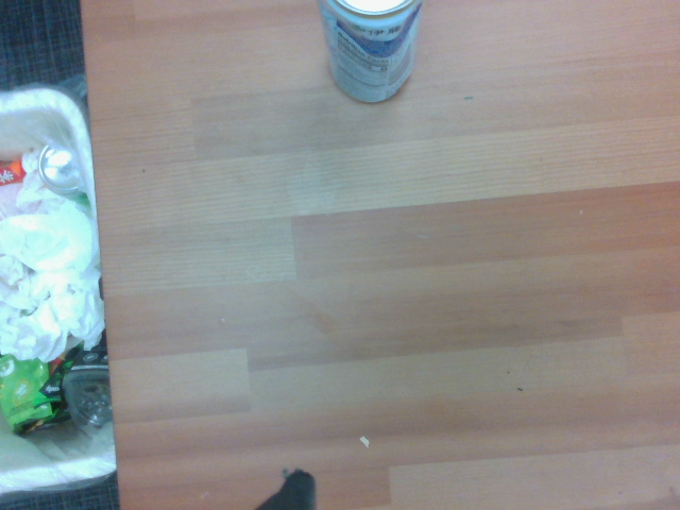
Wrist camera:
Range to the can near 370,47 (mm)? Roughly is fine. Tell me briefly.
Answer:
Estimated at 347 millimetres.
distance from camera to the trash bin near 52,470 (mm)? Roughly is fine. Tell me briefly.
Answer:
912 millimetres or so.
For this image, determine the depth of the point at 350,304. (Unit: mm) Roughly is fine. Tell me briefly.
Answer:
Close to 441 millimetres.
